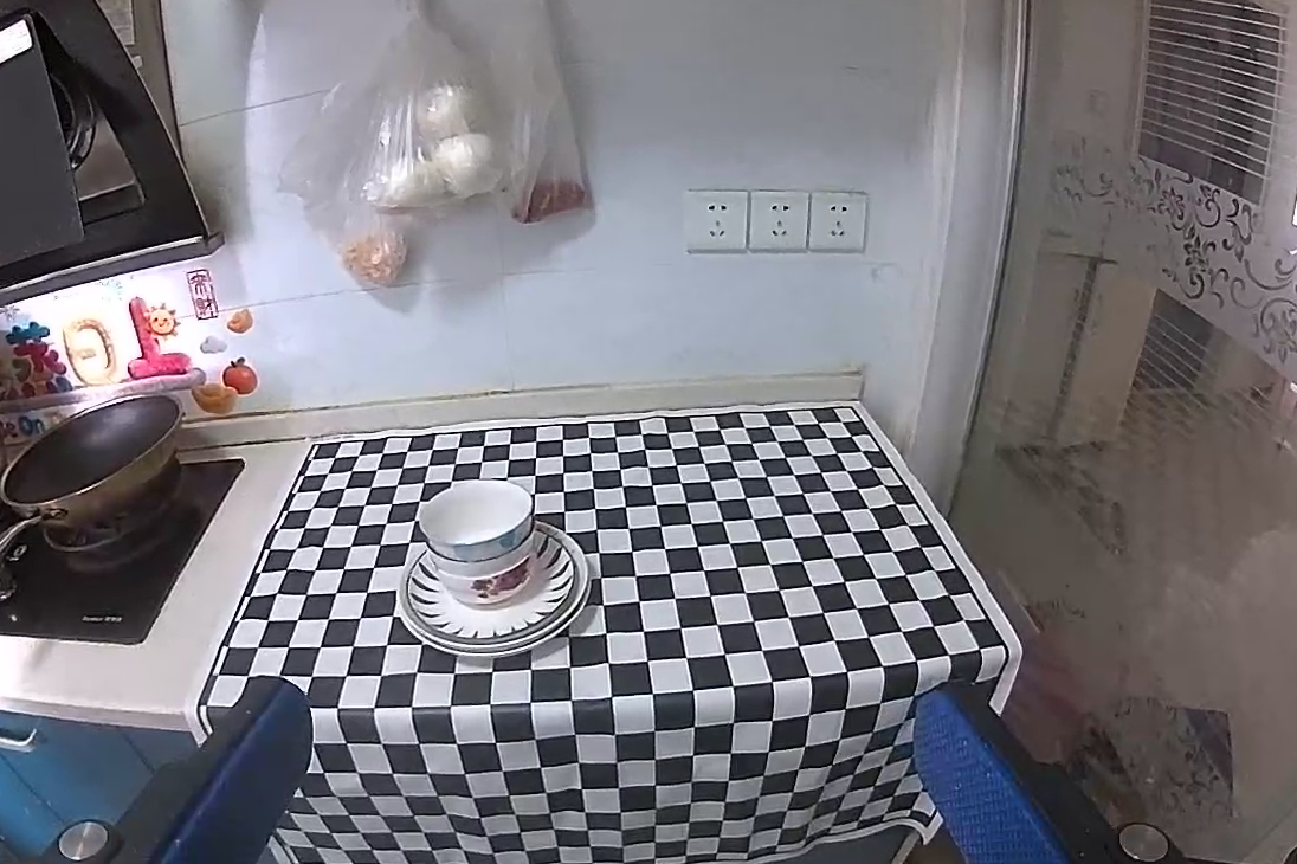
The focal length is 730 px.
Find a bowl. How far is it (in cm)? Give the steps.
Position in the image: (481, 517)
Endpoints: (418, 521), (533, 521)
Size in the image = 533 − 418 = 115 px
Physical size ≈ 12.2 cm
Distance from the camera = focal length × physical size / size in the image = 730 × 12.2 / 115 = 77.4 cm
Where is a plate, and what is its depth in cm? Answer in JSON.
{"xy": [553, 603], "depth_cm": 76.4}
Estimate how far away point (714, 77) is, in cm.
89.1
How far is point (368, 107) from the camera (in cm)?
81.5
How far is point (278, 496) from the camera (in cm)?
100.7
